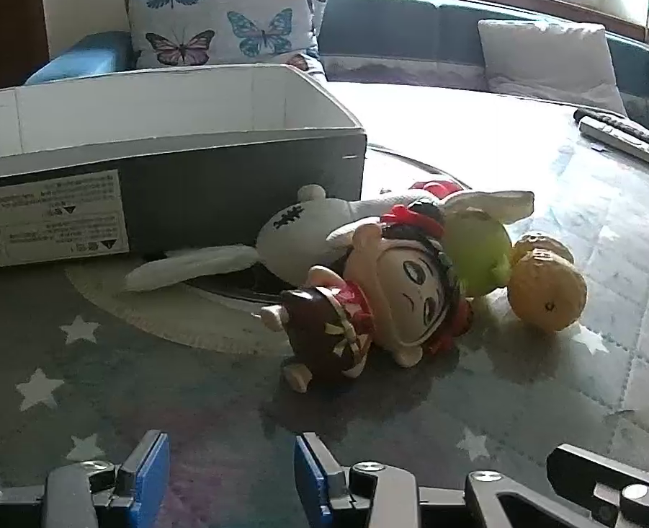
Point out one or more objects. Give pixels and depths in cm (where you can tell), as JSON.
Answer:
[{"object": "open dark box", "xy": [229, 183], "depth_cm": 29.0}, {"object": "yellow-orange fruit", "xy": [546, 288], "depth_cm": 25.9}, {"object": "big-headed doll", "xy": [402, 291], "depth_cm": 22.0}, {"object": "white plush rabbit", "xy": [323, 230]}, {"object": "green toy", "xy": [485, 255], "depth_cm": 27.4}]

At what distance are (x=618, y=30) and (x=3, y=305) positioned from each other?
295.1 cm

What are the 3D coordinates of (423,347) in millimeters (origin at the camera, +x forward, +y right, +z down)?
(247, 47, 38)

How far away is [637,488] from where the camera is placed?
0.406 ft

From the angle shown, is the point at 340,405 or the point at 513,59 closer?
the point at 340,405

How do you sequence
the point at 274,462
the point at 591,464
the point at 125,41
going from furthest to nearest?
1. the point at 125,41
2. the point at 274,462
3. the point at 591,464

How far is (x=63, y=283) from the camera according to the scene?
10.79 inches

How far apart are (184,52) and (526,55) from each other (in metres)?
1.261

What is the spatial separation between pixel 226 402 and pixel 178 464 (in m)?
0.037

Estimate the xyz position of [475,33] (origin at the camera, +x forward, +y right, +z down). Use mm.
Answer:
(1916, 619, -902)

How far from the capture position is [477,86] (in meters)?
1.976

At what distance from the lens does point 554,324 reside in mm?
262

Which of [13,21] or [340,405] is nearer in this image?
[340,405]

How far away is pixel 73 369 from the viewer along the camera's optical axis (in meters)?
0.221

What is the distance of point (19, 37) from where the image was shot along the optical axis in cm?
195.1

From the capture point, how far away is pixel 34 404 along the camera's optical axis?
7.93 inches

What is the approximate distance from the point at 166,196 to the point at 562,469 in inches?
9.13

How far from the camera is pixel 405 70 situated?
6.312ft
